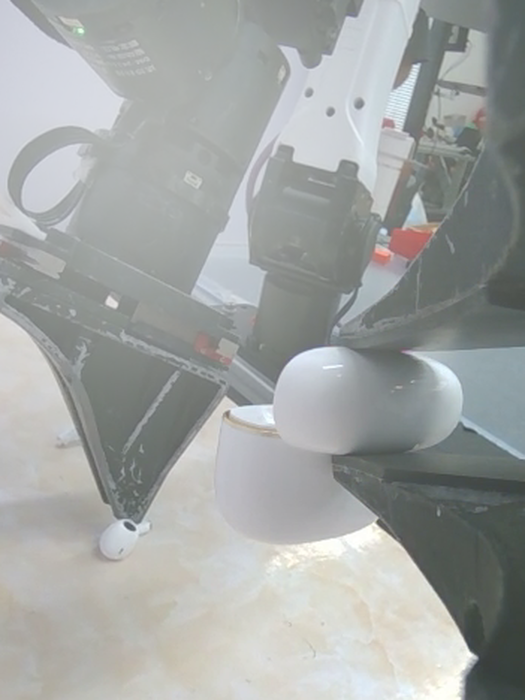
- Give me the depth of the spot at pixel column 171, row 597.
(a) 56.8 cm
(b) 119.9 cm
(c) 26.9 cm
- c
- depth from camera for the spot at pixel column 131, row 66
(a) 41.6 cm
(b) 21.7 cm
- b
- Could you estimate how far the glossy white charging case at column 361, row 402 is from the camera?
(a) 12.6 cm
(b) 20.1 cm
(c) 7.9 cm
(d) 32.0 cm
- a
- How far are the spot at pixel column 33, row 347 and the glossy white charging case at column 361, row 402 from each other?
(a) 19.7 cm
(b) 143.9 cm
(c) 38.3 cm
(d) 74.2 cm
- c
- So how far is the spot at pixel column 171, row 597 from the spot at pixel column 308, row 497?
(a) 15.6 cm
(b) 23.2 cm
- a
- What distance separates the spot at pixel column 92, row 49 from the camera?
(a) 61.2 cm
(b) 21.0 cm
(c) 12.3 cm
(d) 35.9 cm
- b
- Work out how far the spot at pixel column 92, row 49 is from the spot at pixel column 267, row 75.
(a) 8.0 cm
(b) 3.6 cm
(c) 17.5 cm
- a
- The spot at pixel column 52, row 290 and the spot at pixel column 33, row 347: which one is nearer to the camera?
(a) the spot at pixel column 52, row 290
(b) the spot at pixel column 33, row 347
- a
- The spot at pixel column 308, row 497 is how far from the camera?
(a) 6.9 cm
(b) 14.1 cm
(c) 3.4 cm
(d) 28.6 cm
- b
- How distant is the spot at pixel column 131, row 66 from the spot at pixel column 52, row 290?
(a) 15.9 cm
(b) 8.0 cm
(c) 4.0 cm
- b
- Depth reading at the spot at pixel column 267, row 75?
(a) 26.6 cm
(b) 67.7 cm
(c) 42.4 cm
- a
